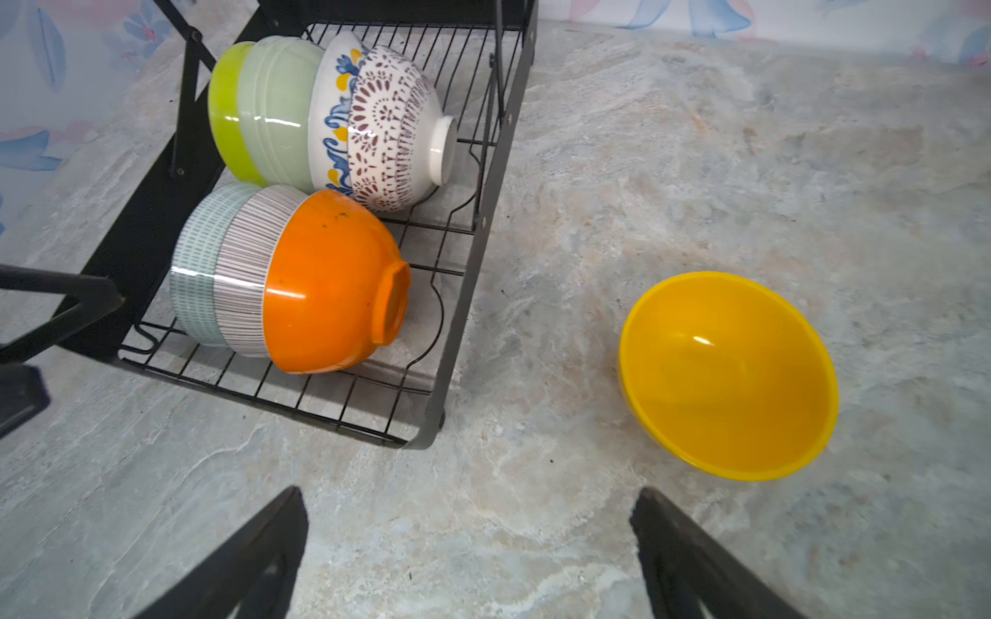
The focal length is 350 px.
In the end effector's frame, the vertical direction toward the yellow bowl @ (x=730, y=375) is down.
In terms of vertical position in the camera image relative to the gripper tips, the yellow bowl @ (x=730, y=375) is further up.
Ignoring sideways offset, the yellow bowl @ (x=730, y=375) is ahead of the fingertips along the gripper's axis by 0.133 m.
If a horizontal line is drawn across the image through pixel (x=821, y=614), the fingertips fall above it.
